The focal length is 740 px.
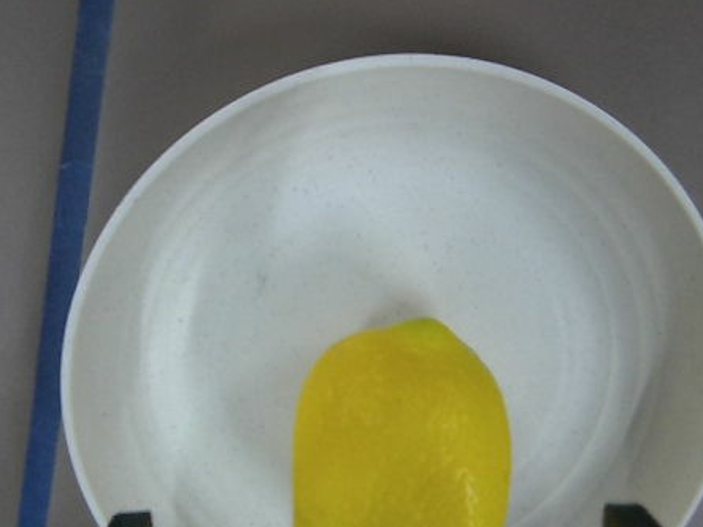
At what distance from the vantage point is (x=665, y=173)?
0.680 feet

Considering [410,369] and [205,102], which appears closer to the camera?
[410,369]

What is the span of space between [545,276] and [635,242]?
2.8cm

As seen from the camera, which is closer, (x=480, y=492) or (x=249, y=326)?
(x=480, y=492)

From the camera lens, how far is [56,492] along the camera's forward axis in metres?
0.250

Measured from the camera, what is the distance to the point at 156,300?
22.7 centimetres

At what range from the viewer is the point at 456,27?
22.0 cm

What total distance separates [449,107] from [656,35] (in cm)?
6.8

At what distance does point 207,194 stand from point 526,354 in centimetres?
11.4

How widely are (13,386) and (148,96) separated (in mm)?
106

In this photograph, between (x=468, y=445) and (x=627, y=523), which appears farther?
(x=468, y=445)

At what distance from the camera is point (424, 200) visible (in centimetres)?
22.8

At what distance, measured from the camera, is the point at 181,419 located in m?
0.239

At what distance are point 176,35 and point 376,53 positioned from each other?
0.059m

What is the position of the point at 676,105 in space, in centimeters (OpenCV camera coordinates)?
(9.9, -4.8, 23.0)

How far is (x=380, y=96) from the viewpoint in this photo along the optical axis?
20.8cm

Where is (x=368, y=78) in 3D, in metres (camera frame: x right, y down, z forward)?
(0.005, -0.050, 0.201)

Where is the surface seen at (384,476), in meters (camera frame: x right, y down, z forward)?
(0.009, 0.055, 0.192)

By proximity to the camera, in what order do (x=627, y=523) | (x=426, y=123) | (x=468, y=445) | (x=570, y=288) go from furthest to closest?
1. (x=570, y=288)
2. (x=426, y=123)
3. (x=468, y=445)
4. (x=627, y=523)

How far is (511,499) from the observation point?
0.255 m

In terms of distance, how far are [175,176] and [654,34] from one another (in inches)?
5.83

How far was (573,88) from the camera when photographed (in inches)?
8.93

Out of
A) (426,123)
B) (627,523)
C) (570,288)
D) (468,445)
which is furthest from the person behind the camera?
(570,288)
